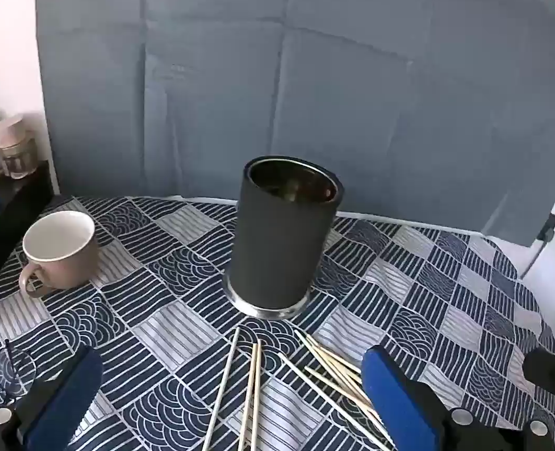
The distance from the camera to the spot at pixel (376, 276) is 49 cm.
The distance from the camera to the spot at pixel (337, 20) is 40 cm.
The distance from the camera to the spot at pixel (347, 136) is 52 cm.
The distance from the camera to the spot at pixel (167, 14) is 37 cm.
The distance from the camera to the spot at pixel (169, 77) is 43 cm.
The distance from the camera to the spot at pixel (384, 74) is 46 cm.
